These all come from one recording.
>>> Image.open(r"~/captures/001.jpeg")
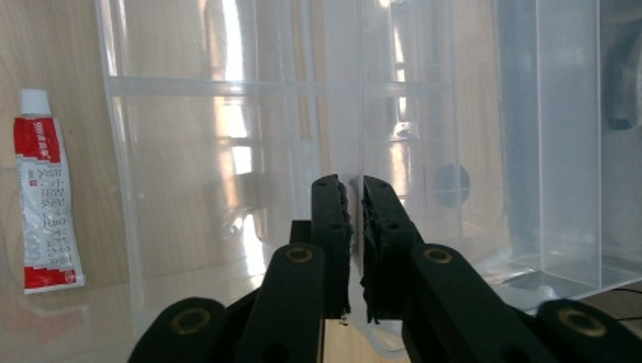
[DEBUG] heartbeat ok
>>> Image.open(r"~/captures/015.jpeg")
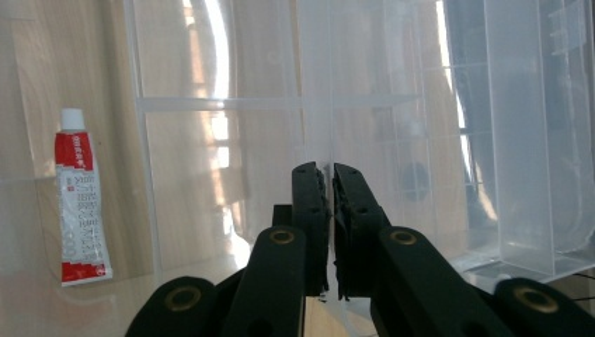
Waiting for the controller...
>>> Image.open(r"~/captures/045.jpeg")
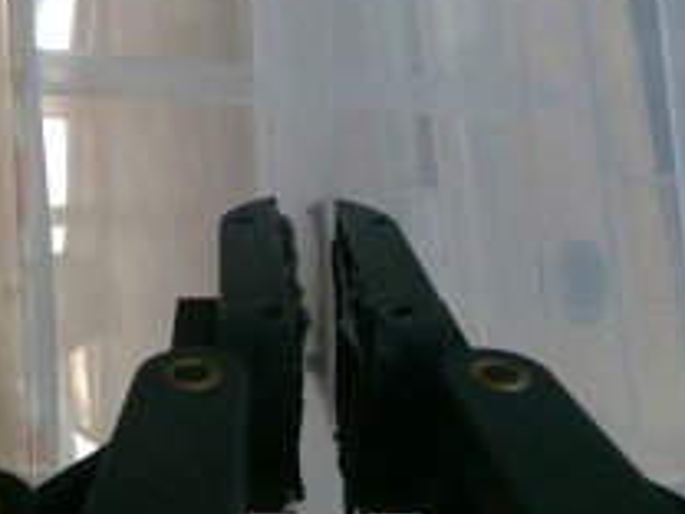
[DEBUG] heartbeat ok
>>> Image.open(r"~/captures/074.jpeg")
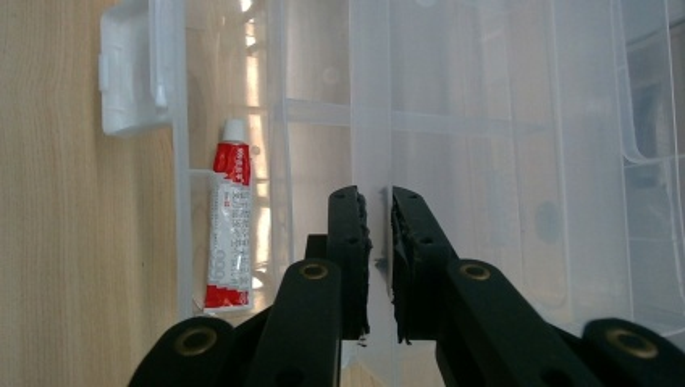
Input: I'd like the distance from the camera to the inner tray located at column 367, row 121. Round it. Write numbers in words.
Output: thirteen centimetres
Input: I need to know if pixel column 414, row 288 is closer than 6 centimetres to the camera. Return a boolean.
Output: false
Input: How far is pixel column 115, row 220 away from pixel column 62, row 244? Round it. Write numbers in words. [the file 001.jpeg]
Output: three centimetres
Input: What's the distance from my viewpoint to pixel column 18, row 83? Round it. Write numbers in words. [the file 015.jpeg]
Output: twenty-three centimetres
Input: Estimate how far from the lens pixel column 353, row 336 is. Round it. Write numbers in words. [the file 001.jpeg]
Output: thirty-three centimetres
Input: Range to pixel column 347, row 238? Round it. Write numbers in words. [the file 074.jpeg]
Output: eight centimetres
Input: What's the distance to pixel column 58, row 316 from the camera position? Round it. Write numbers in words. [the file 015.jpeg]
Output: twenty-four centimetres
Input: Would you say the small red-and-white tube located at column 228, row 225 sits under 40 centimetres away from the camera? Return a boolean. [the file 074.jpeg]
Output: true
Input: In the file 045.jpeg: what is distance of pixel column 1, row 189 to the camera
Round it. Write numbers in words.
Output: twenty-six centimetres
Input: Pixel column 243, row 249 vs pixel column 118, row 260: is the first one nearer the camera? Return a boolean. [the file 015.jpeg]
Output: false
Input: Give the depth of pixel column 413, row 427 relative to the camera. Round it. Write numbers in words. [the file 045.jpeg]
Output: eight centimetres
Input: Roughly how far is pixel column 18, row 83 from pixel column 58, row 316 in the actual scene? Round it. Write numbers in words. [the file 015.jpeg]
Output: eighteen centimetres
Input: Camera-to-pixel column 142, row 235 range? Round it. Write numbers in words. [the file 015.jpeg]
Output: twenty-six centimetres
